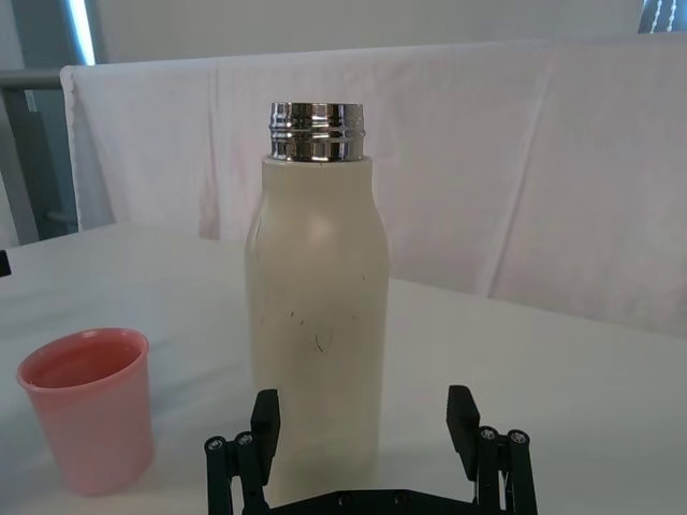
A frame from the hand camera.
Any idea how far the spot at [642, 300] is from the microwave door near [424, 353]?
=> I can't spot any microwave door.
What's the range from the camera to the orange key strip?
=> There isn't an orange key strip in this view.
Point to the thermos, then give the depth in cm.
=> [317, 311], 14.7 cm
